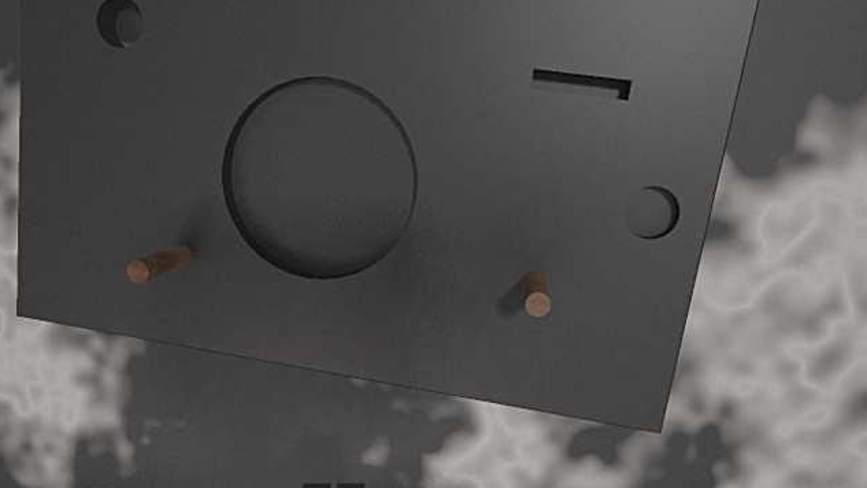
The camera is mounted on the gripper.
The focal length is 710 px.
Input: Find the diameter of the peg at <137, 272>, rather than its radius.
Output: 0.5cm.
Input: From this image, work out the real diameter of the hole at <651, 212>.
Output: 1.2cm.
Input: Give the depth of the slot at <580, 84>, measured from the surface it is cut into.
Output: 0.7cm.
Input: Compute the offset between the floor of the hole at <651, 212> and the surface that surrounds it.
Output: 0.4cm.
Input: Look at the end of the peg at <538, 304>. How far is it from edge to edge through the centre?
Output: 0.5cm.
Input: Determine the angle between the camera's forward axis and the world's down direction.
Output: 11°.
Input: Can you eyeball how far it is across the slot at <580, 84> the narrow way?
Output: 0.4cm.
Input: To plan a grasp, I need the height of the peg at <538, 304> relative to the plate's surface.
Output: 2.2cm.
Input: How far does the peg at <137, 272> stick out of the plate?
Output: 2.1cm.
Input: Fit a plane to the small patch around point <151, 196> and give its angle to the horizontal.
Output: 0°.
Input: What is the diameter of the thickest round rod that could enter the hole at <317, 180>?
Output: 4.6cm.
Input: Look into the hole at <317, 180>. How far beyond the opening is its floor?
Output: 0.6cm.
